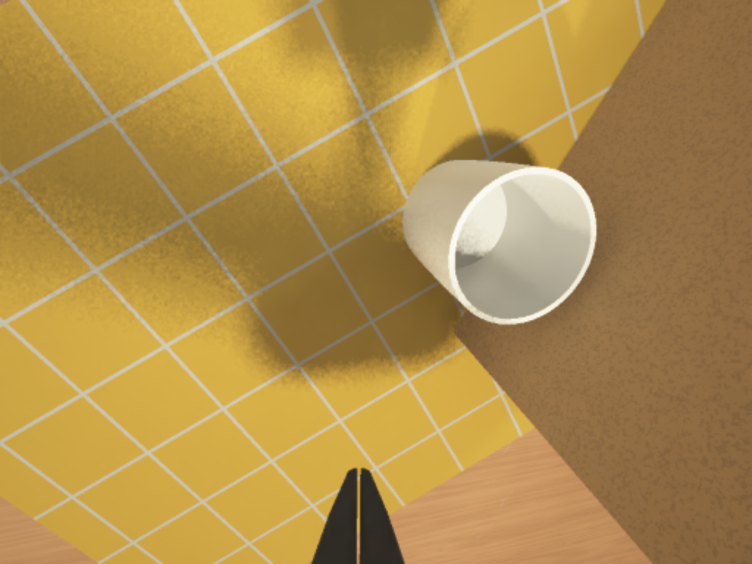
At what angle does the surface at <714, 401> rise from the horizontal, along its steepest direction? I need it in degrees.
90 deg

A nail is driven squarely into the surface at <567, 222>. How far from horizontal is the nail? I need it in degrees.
0 deg

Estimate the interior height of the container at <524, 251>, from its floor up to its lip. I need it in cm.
5.2 cm

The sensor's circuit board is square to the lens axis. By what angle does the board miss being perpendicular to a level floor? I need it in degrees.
66 deg

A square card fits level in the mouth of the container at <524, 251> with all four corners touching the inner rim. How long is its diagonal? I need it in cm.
4.8 cm

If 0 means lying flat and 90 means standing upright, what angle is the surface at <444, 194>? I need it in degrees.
89 deg

